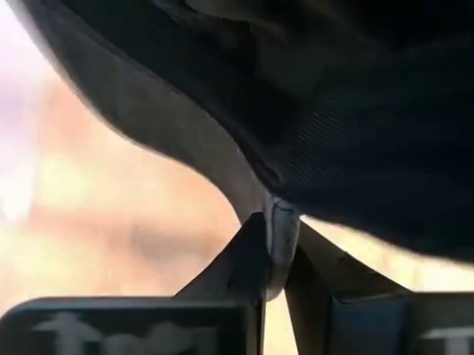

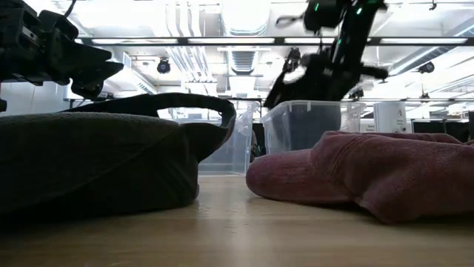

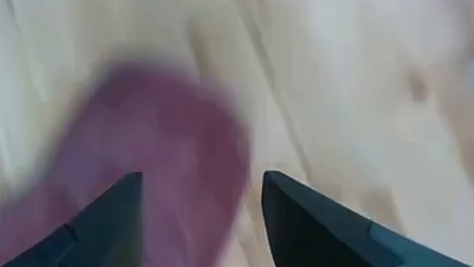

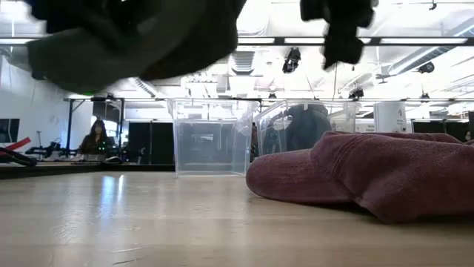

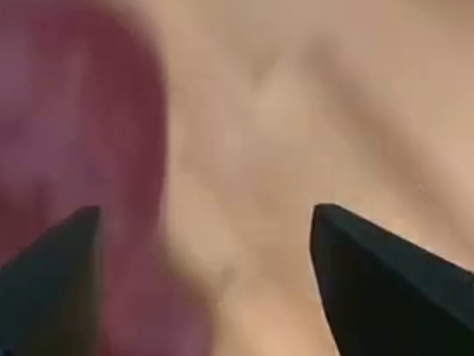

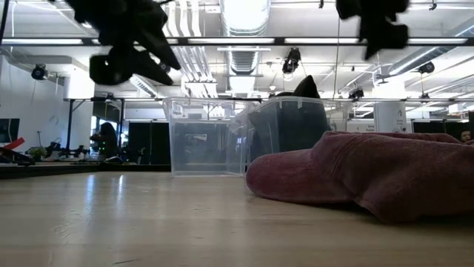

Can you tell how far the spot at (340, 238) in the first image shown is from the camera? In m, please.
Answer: 0.256 m
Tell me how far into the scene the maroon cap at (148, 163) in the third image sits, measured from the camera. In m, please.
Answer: 0.276 m
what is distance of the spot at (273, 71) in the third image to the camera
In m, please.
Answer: 0.291 m
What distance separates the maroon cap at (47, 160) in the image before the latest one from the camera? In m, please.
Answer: 0.312 m
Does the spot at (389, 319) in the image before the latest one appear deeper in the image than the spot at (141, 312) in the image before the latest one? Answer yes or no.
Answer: No
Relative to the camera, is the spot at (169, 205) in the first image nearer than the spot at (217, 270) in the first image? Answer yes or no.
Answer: No
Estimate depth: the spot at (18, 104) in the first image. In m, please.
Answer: 0.294 m
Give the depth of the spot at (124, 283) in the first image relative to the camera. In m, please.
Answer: 0.272 m
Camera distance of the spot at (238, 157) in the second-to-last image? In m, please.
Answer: 0.310 m
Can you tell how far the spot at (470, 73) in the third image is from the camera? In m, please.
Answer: 0.275 m
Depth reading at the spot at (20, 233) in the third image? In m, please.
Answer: 0.270 m
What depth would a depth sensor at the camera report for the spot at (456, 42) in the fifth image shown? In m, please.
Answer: 0.286 m
